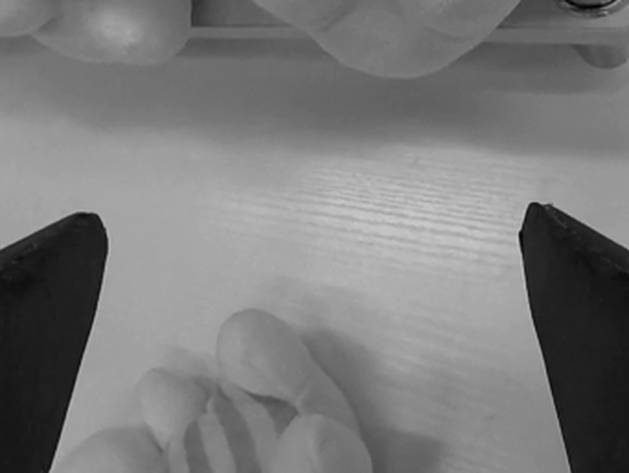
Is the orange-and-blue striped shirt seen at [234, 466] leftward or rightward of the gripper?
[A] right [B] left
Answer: B
